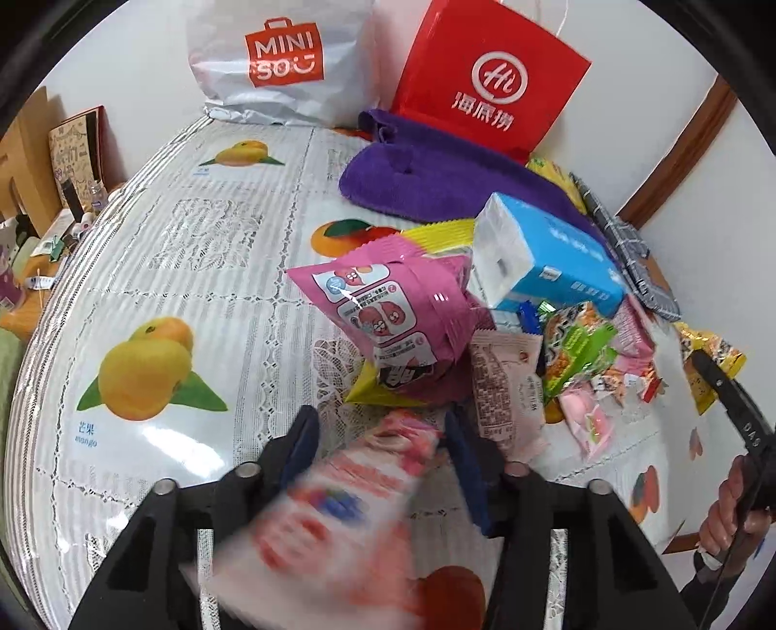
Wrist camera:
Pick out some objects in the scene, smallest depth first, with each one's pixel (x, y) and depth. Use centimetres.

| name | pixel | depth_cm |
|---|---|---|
| pink snack bag | [411, 314] | 11.4 |
| beige snack packet | [508, 389] | 14.0 |
| green candy packet | [577, 338] | 14.2 |
| pink candy wrapper | [585, 418] | 15.4 |
| pink candy wrapper | [635, 347] | 16.9 |
| blue tissue pack | [521, 251] | 18.1 |
| purple towel | [418, 172] | 29.6 |

